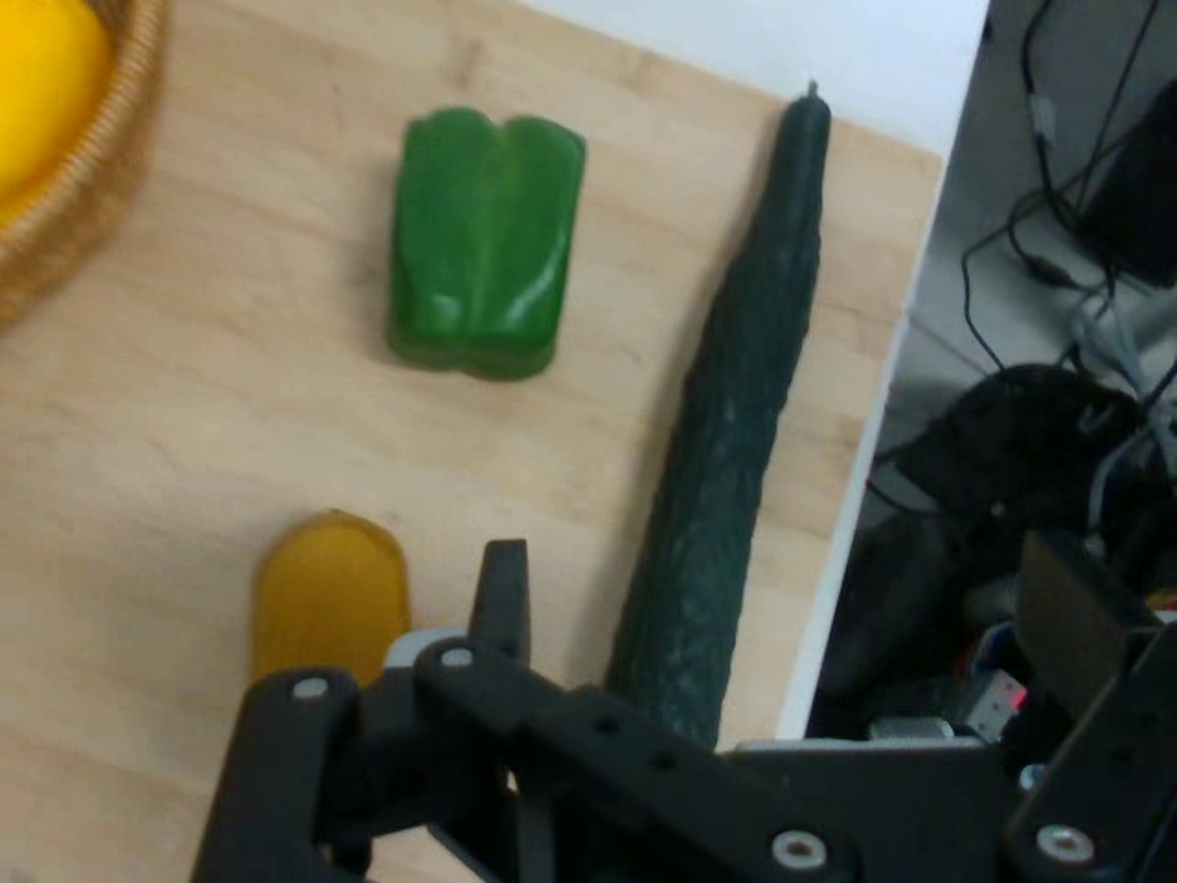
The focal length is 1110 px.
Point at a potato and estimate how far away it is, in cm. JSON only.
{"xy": [328, 593], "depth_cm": 31.8}
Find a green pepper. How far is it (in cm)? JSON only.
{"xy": [480, 243], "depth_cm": 34.6}
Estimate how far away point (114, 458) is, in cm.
37.4
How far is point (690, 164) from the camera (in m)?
0.43
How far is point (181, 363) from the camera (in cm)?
38.5
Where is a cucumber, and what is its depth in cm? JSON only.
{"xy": [727, 477], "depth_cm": 36.1}
